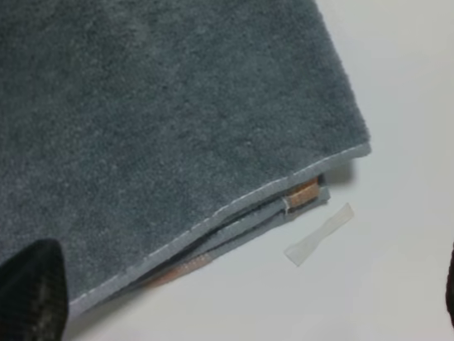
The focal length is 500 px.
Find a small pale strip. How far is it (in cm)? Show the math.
Pixel: (319, 233)
Opposite edges: (290, 260), (349, 205)
Span in pixels = √((349 − 290)² + (260 − 205)²) = 81 px
Physical span ≈ 4.1 cm
Depth = focal length × physical span ÷ span in pixels = 500 × 4.1 ÷ 81 = 25.3 cm
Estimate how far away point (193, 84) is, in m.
0.218
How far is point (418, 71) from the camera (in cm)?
26.9
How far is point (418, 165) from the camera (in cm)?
26.8
